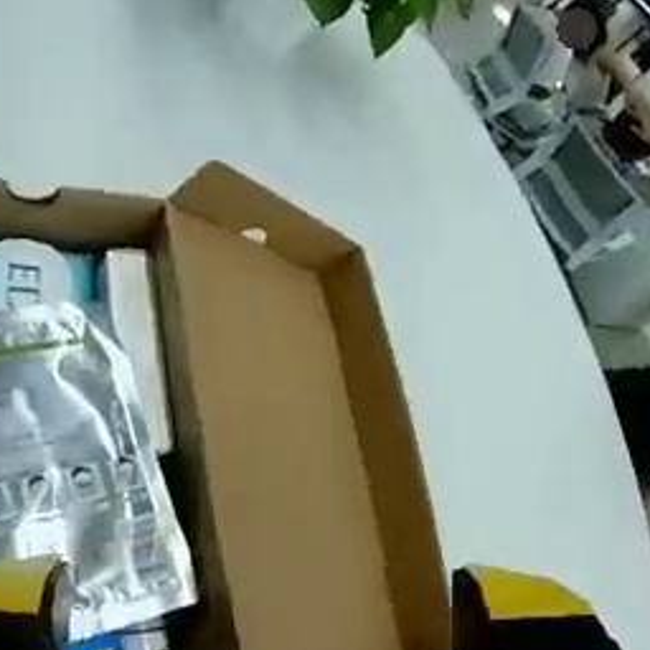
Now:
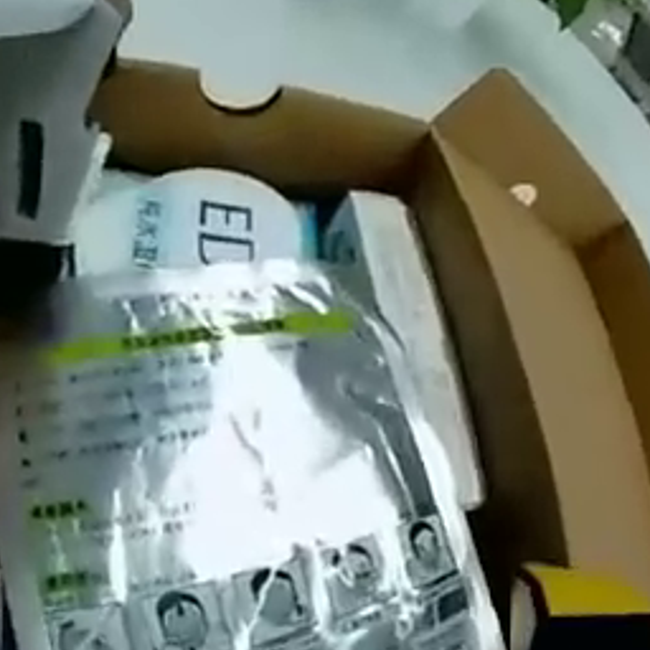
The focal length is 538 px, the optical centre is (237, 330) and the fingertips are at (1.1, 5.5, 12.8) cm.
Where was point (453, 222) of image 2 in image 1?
[169, 270]
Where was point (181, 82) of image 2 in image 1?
out of view
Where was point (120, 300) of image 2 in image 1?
out of view
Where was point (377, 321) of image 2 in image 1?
[109, 340]
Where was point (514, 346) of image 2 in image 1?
[188, 356]
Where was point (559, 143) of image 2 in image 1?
[274, 201]
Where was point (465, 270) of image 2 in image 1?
[171, 305]
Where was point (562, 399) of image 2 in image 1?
[230, 388]
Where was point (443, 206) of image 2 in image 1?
[166, 259]
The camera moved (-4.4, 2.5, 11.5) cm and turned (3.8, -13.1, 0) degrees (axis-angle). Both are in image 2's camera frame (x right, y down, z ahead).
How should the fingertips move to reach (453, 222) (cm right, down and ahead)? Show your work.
In image 1: (169, 270)
Lens distortion: too large to triangulate
Depth by eye ≈ 16.9 cm
Right of the camera ≈ 7.3 cm
Down from the camera ≈ -3.7 cm
From the fingertips = (right, down, depth) - fingertips = (7.3, -3.7, 16.9) - (1.1, 5.5, 12.8) = (6.2, -9.2, 4.1) cm
Between the fingers? no
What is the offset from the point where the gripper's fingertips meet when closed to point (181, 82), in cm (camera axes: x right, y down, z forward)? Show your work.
In image 1: out of view, so can't triangulate
Depth by eye ≈ 16.0 cm
Right of the camera ≈ -1.8 cm
Down from the camera ≈ -8.0 cm
From the fingertips = (right, down, depth) - fingertips = (-1.8, -8.0, 16.0) - (1.1, 5.5, 12.8) = (-2.9, -13.5, 3.2) cm
Between the fingers? no
